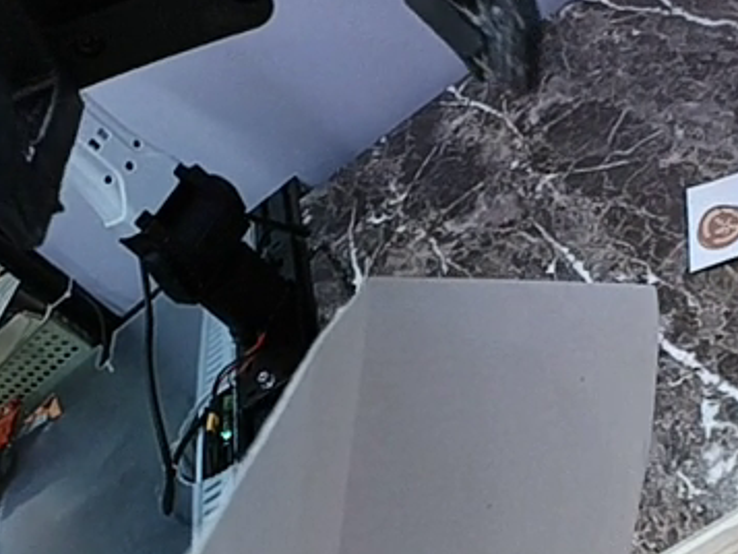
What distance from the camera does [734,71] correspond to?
43.5 cm

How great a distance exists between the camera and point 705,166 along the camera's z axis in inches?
15.72

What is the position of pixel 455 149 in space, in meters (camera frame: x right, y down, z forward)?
(0.074, -0.107, 0.593)

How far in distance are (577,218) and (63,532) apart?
1.693 ft

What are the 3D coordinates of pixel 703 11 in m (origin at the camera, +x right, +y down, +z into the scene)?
(0.267, -0.213, 0.497)

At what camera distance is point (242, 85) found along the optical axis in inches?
27.17

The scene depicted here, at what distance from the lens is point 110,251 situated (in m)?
0.78

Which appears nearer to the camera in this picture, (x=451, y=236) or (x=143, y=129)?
(x=451, y=236)

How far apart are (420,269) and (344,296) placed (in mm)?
73

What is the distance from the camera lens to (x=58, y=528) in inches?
23.44

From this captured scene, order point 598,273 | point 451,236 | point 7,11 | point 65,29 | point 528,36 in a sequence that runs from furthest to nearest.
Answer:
1. point 451,236
2. point 598,273
3. point 65,29
4. point 7,11
5. point 528,36

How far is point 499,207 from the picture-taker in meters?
0.50

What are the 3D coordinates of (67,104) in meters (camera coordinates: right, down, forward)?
(-0.066, -0.040, 0.146)

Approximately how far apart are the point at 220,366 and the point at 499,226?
26.2 cm

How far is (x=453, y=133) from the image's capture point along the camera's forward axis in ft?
2.02

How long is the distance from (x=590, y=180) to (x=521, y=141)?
0.10 metres

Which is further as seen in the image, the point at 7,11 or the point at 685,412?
the point at 685,412

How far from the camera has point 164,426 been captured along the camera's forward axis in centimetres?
58.7

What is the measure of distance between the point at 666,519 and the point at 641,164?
0.24 meters

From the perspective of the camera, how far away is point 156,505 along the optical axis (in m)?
0.52

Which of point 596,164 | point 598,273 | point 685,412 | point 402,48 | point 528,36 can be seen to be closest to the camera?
point 528,36

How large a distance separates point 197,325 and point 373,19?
0.35 metres

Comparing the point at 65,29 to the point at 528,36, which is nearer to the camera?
the point at 528,36
